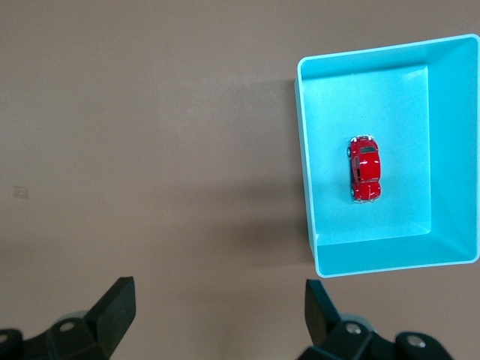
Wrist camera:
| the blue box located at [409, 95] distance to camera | 48.5 cm |
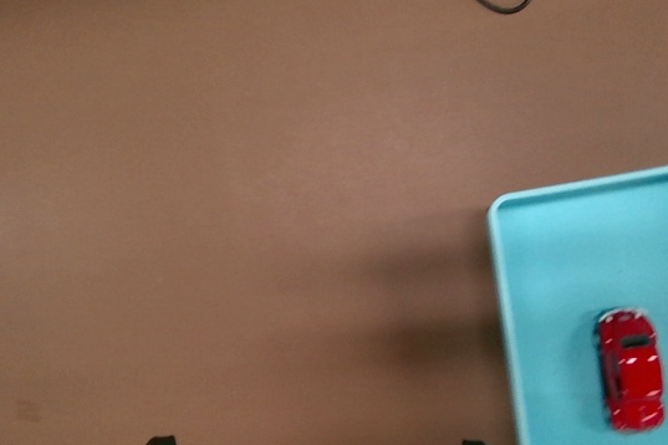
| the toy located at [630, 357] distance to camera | 40.1 cm |
